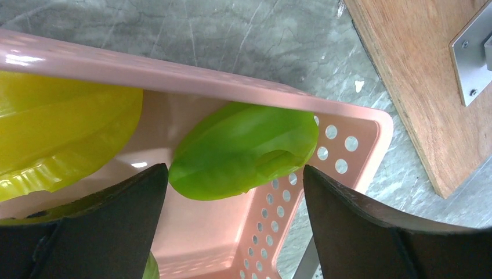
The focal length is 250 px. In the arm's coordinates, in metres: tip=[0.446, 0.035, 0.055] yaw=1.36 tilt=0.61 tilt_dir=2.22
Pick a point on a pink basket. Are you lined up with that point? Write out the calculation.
Pink basket: pixel (219, 238)
Spot straight below the gripper: (235, 170)
Gap right in the image ≈ 0.002 m
Gap up in the image ≈ -0.098 m
Image right, in the arm's axes = (cos(yaw), sin(yaw)) = (cos(1.36), sin(1.36)) = (0.209, 0.978)
Image up, in the arm's axes = (-sin(yaw), cos(yaw)) = (-0.978, 0.209)
Move = gap right × image right + gap up × image up = 0.002 × (0.209, 0.978) + (-0.098) × (-0.978, 0.209) = (0.096, -0.019) m
Goal = tip + move = (0.446, 0.035) + (0.096, -0.019) = (0.542, 0.016) m
Length of the move = √(0.096² + (-0.019)²) = 0.098 m
Lined up (within 0.02 m)? 0.098 ≥ 0.02, so no
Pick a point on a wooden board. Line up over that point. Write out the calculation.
Wooden board: pixel (409, 29)
Spot straight below the gripper: (235, 170)
Gap right in the image ≈ 0.160 m
Gap up in the image ≈ 0.077 m
Image right, in the arm's axes = (cos(yaw), sin(yaw)) = (cos(1.36), sin(1.36)) = (0.209, 0.978)
Image up, in the arm's axes = (-sin(yaw), cos(yaw)) = (-0.978, 0.209)
Move = gap right × image right + gap up × image up = 0.160 × (0.209, 0.978) + 0.077 × (-0.978, 0.209) = (-0.042, 0.173) m
Goal = tip + move = (0.446, 0.035) + (-0.042, 0.173) = (0.404, 0.208) m
Length of the move = √((-0.042)² + 0.173²) = 0.178 m
Lined up to begin with (within 0.02 m)? 0.178 ≥ 0.02, so no
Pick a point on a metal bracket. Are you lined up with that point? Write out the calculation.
Metal bracket: pixel (470, 46)
Spot straight below the gripper: (235, 170)
Gap right in the image ≈ 0.249 m
Gap up in the image ≈ 0.064 m
Image right, in the arm's axes = (cos(yaw), sin(yaw)) = (cos(1.36), sin(1.36)) = (0.209, 0.978)
Image up, in the arm's axes = (-sin(yaw), cos(yaw)) = (-0.978, 0.209)
Move = gap right × image right + gap up × image up = 0.249 × (0.209, 0.978) + 0.064 × (-0.978, 0.209) = (-0.011, 0.257) m
Goal = tip + move = (0.446, 0.035) + (-0.011, 0.257) = (0.435, 0.292) m
Length of the move = √((-0.011)² + 0.257²) = 0.257 m
Lined up (within 0.02 m)? 0.257 ≥ 0.02, so no
